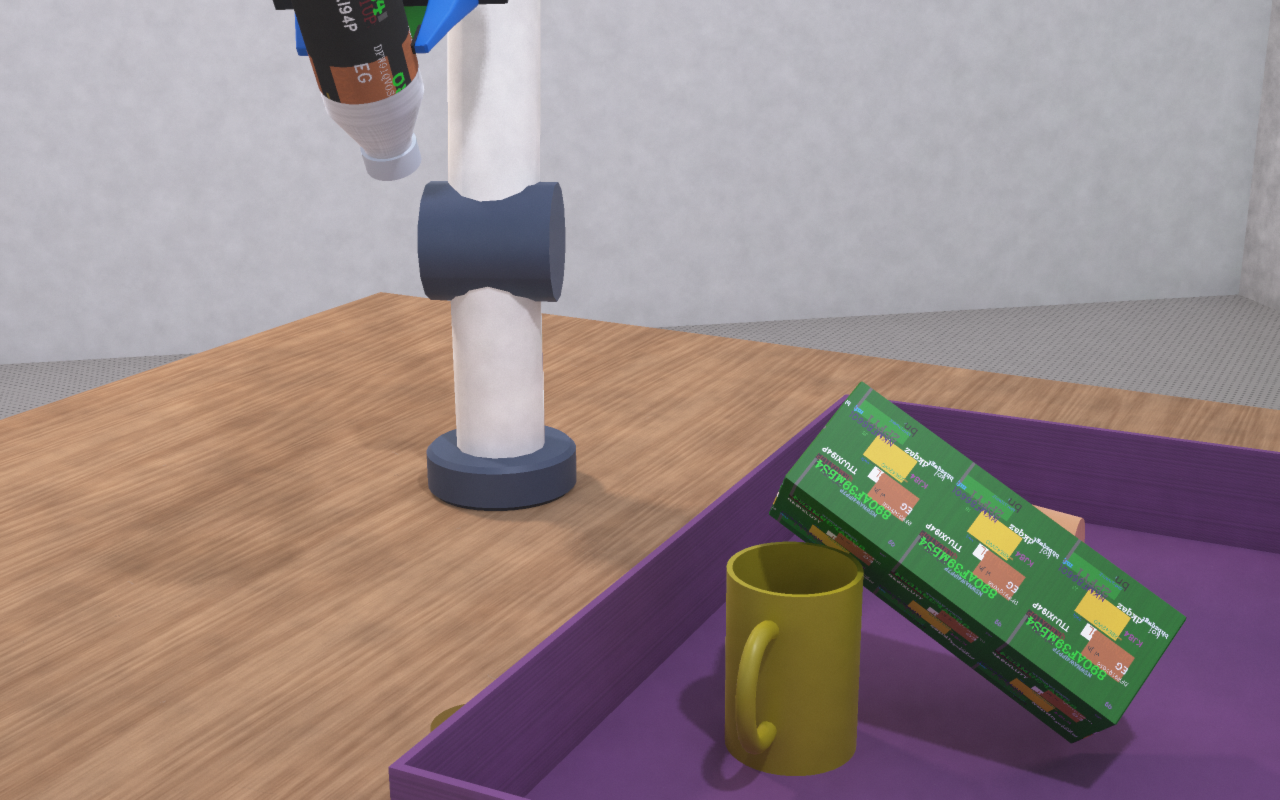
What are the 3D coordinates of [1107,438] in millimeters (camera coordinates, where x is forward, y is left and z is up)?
(1083, -333, -27)

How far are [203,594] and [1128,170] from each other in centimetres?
404.0

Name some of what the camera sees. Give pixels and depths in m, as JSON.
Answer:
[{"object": "mug", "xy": [792, 657], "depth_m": 0.762}]

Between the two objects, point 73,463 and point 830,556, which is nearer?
point 830,556

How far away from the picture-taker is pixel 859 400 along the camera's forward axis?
79.2cm

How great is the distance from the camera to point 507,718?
0.739 metres

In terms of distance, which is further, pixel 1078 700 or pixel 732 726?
pixel 732 726

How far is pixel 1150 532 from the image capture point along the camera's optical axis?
1.088 meters

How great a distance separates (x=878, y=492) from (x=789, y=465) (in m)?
0.286

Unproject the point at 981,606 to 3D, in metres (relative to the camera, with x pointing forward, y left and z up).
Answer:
(0.757, -0.170, -0.103)

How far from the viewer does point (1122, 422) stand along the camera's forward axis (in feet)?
4.384

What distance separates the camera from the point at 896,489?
2.547 feet

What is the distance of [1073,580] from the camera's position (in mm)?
764

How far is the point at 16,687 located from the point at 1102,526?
0.735 meters

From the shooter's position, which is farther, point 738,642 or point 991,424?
point 991,424

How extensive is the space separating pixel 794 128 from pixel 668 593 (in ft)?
11.671

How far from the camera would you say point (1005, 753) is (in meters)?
0.802

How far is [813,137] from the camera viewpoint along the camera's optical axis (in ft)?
14.224
